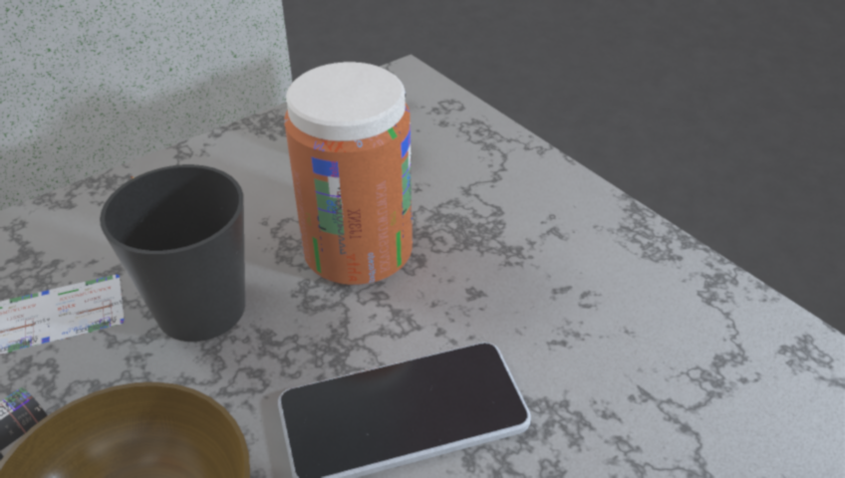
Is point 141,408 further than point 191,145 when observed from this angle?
No

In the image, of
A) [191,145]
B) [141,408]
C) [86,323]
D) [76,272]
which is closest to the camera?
[141,408]

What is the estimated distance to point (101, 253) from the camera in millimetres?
622

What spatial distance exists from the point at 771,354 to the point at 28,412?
48.5cm

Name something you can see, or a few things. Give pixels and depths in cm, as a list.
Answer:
- jar (351, 170): 51.6 cm
- card (60, 314): 57.2 cm

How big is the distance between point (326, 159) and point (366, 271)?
0.339ft

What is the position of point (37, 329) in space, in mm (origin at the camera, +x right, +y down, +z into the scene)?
(-275, 64, 562)

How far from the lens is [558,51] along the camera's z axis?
276.1 cm

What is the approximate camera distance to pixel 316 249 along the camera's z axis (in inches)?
22.66

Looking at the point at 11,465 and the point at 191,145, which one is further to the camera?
the point at 191,145

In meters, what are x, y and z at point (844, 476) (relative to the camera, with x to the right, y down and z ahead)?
(0.254, 0.143, 0.473)

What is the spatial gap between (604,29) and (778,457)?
2602 mm

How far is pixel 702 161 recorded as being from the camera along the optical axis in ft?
7.464

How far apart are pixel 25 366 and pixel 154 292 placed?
0.114m

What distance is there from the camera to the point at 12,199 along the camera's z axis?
3.278ft

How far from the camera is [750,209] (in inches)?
83.23

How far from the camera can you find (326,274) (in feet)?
1.927

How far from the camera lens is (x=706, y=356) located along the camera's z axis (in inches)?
21.35
